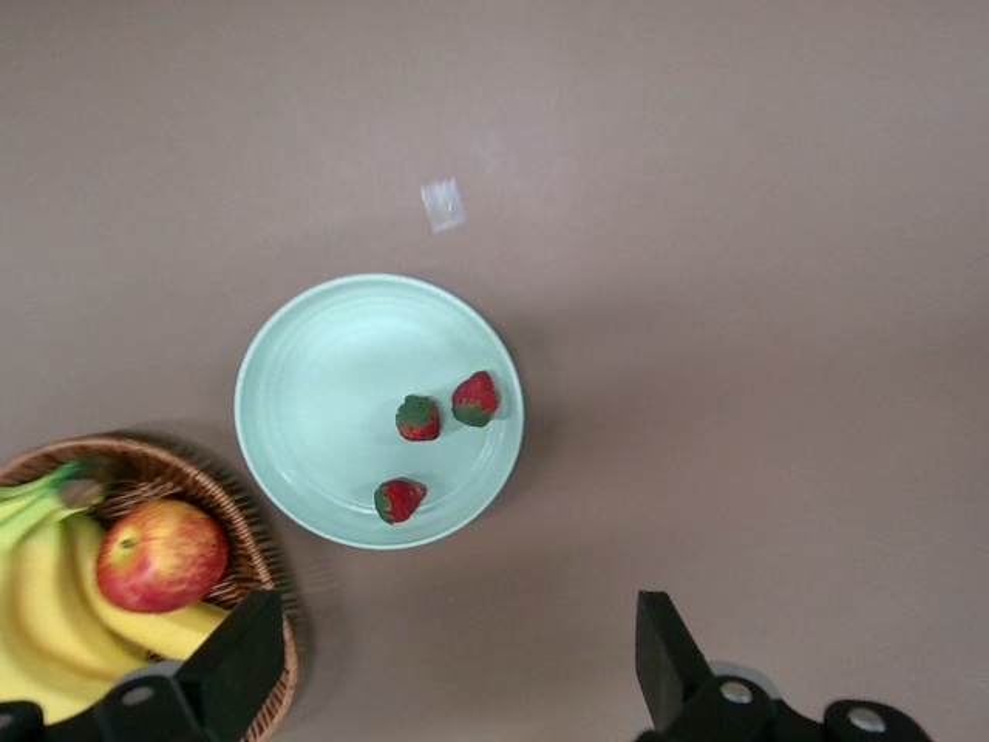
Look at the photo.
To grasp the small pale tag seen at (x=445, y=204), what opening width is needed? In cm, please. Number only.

2.6

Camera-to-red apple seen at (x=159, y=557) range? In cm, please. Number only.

37.8

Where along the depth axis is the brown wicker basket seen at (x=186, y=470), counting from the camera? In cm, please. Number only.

40.6

